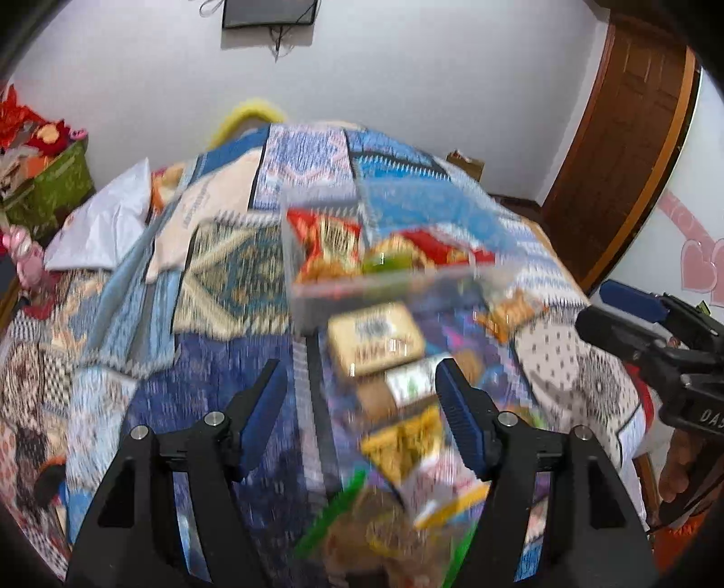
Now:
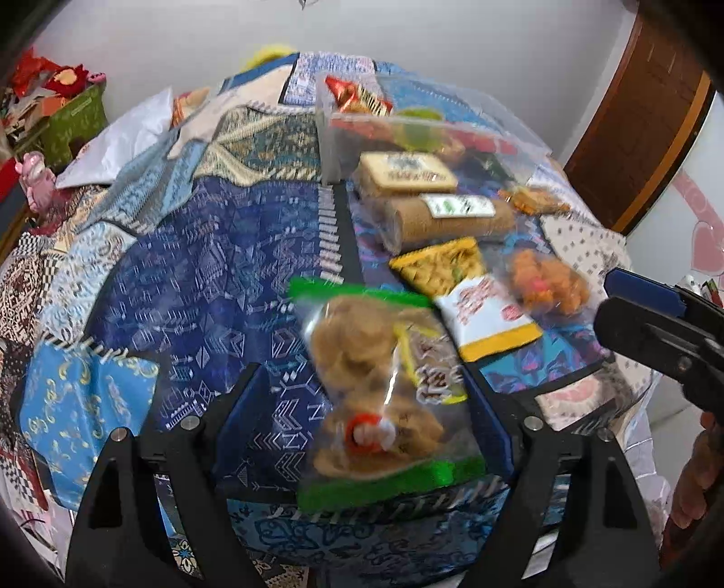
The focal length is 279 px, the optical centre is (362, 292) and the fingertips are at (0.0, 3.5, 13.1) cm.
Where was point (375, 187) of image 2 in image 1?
[342, 372]
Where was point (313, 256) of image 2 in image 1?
[293, 438]
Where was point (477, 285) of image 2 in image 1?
[432, 465]
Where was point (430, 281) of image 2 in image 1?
[392, 468]
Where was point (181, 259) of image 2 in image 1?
[181, 427]
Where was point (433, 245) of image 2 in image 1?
[398, 423]
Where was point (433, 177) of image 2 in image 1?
[400, 346]
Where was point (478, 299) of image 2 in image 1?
[431, 480]
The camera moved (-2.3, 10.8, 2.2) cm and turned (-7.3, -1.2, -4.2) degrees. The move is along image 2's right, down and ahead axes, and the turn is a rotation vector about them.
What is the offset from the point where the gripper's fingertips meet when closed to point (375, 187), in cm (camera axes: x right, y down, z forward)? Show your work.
Match in image 1: (342, 372)
Lens distortion: small
Without the rotation = (342, 372) rotated by (7.3, 1.2, 4.2) degrees = (344, 333)
Parallax in y = 333 − 187 = 146 px
Pixels from centre = 333 − 292 = 41 px
Depth = (focal length × move down − pixels from centre × move ahead) / parallax = (279 × 10.8 − 41 × 2.2) / 146 = (3013.2 − 90.2) / 146 = 2923 / 146 = 20.0 cm
Right of the camera ≈ 1.0 cm
Down from the camera ≈ -7.9 cm
Offset = (right, down, depth) − fingertips = (1.0, -7.9, 20.0) − (0.0, 3.5, 13.1) = (1.0, -11.4, 6.9) cm
Would the fingertips close on that exact spot? no
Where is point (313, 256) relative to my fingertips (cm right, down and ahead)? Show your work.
Match in image 1: (293, 438)
Lens distortion: too large to triangulate
Depth ≈ 18.0 cm
Right of the camera = (x − centre x) × depth / focal length = (313 − 362) × 18.0 / 279 = -3.2 cm
Down from the camera = (y − centre y) × depth / focal length = (256 − 292) × 18.0 / 279 = -2.3 cm
Offset = (right, down, depth) − fingertips = (-3.2, -2.3, 18.0) − (0.0, 3.5, 13.1) = (-3.2, -5.8, 4.9) cm
Would the fingertips close on that exact spot? no
